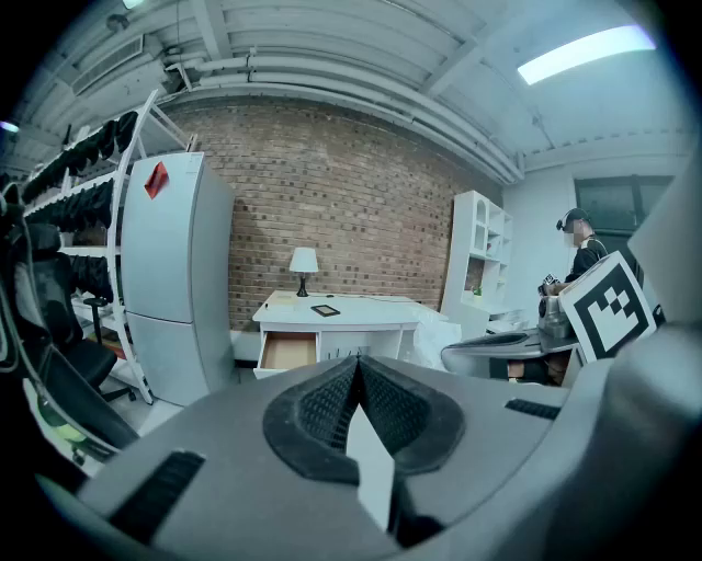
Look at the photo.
Prompt: Along the camera's depth axis, how much farther is point x=248, y=267 than point x=384, y=420, in centimeters? Answer in JSON.
Response: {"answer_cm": 112.2}

Prompt: how far is point x=223, y=204 from point x=248, y=267 in real life
Give it in centimeters. Answer in JSON.
Response: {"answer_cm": 52.1}

Prompt: How far do you reckon point x=347, y=294 is from point x=305, y=135, in centimeters? Answer in JSON.
Response: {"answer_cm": 147.1}

Prompt: Looking at this photo, would you say point x=298, y=356 is nearer to the camera than point x=347, y=294? Answer in JSON.
Response: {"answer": true}

